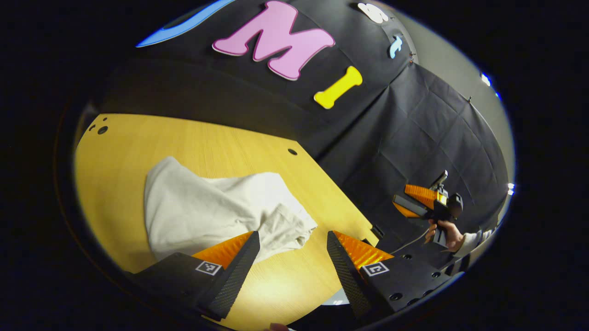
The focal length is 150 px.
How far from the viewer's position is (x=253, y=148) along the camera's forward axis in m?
0.539

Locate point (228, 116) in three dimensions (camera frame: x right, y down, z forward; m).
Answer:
(-0.259, -0.234, 0.514)

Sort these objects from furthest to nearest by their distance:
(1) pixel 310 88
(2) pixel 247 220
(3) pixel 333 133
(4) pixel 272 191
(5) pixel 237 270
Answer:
(3) pixel 333 133 > (1) pixel 310 88 > (4) pixel 272 191 > (2) pixel 247 220 > (5) pixel 237 270

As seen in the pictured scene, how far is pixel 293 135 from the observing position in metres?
0.767

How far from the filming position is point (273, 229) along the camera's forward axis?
25.6cm

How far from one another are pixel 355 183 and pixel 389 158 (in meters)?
0.308

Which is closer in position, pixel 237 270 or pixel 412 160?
pixel 237 270

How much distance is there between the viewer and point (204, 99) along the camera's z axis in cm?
39.4

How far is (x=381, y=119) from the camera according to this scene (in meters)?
0.788

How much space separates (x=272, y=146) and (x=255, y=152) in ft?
0.429

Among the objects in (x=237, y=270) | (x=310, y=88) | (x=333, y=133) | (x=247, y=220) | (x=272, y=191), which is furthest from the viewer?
(x=333, y=133)

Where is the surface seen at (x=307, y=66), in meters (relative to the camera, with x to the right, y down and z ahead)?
(0.053, -0.446, 0.442)

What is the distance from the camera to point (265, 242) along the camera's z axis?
0.759 ft

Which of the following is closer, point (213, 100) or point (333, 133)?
point (213, 100)

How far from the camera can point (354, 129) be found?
84.8cm

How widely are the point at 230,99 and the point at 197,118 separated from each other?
0.500 feet

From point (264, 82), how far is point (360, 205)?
3.373 feet

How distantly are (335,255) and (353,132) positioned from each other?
89.8 cm

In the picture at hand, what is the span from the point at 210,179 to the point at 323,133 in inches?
27.94

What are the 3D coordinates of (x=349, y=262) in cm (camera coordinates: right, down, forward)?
(4.0, 7.6, 7.8)

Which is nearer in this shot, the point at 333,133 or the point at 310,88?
the point at 310,88

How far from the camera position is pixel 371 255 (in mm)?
82

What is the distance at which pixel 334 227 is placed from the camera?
42.3 cm
